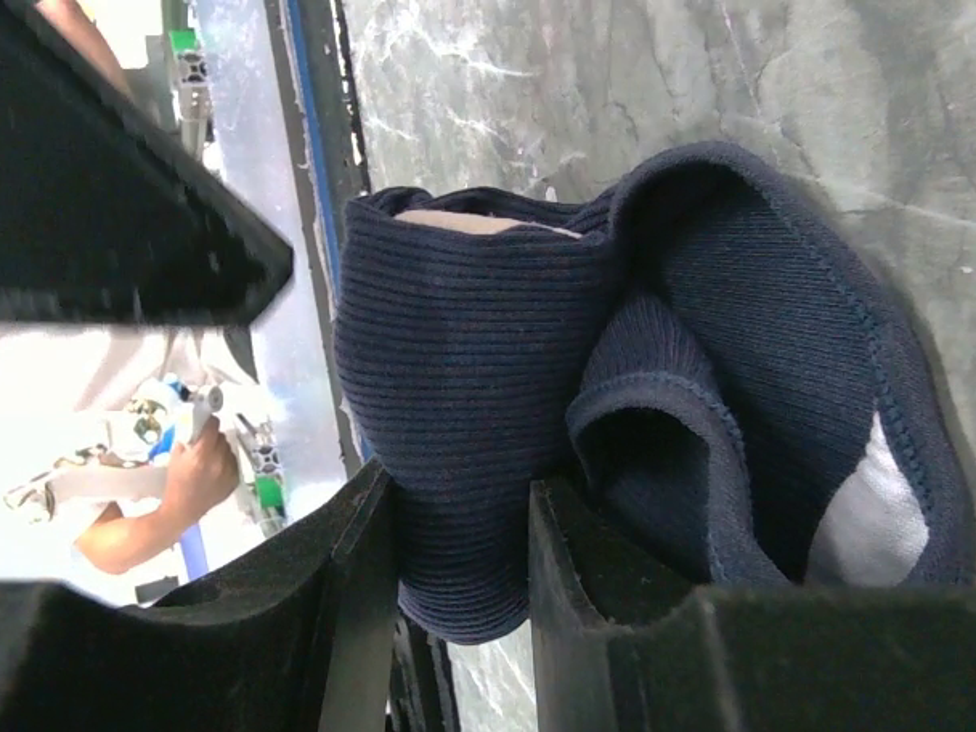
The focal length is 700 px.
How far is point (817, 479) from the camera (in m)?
0.10
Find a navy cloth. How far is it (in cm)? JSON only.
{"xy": [699, 328], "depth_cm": 11.3}
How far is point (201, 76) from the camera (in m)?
0.72
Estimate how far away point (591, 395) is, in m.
0.11
